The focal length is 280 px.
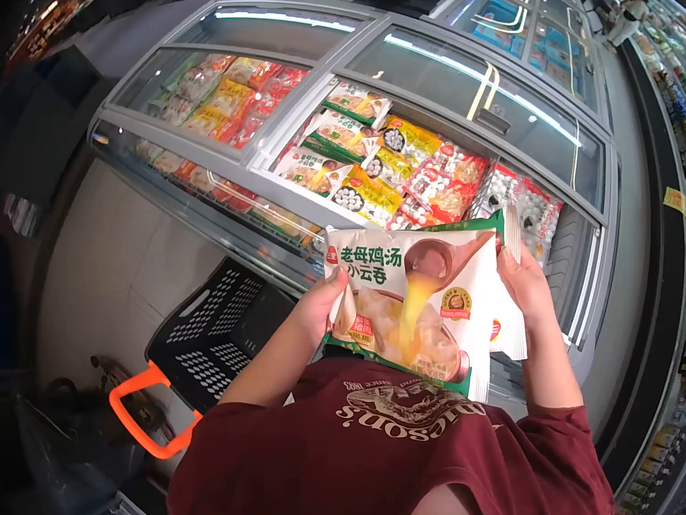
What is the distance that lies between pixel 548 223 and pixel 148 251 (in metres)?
1.96

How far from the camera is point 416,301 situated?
9.82 inches

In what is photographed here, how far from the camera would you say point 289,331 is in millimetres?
337

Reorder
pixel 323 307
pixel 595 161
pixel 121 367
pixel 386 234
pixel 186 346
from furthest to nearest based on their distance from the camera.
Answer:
pixel 121 367 → pixel 186 346 → pixel 595 161 → pixel 323 307 → pixel 386 234

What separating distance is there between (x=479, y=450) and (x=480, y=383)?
68 mm

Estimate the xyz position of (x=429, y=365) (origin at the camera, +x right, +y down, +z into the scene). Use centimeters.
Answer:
(8.0, 10.0, 23.7)

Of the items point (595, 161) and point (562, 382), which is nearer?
point (562, 382)

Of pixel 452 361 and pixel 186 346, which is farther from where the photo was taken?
pixel 186 346

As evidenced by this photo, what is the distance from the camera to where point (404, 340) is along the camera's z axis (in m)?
0.26

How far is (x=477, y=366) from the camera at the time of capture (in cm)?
21.9

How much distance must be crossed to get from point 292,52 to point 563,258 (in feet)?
3.99

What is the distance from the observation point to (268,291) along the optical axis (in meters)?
1.26

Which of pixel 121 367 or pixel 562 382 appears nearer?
pixel 562 382

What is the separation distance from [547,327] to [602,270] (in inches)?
16.61

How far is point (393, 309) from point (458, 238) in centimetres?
9.3

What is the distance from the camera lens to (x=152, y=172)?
71.2 cm

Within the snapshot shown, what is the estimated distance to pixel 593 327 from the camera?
0.40m

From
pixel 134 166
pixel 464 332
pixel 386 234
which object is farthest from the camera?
pixel 134 166

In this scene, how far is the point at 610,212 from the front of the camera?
1.480 feet

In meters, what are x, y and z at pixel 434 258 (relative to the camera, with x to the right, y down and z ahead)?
(0.081, 0.000, 0.240)

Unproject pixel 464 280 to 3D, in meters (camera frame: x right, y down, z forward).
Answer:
(0.102, 0.019, 0.219)

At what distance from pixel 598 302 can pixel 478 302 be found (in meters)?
0.48

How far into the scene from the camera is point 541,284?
23.6 cm
